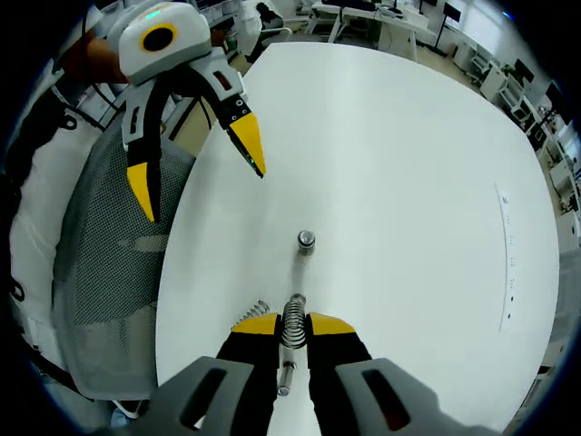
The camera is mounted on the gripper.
Q1. Could you work out the distance between the spring at pixel [291, 330] and the pin at pixel [287, 371]? (in cm)
A1. 12.0 centimeters

Q2. how about the point at [440, 143], is it farther than 40 centimeters from the camera
A2. no

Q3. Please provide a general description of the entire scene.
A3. The photo shows a wide-angle view of a white tabletop in an office or laboratory, with coiled springs and small metal cylinders near a gripper with yellow-tipped fingers. A second gripper with similar fingers is visible at the upper left, beside a grey mesh chair. Desks and other furniture appear in the background.

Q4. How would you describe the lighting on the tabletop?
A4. The tabletop is brightly and fairly evenly lit.

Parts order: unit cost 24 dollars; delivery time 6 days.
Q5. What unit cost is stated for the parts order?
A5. 24 dollars

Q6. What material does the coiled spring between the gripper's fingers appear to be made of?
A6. It appears to be made of metal.

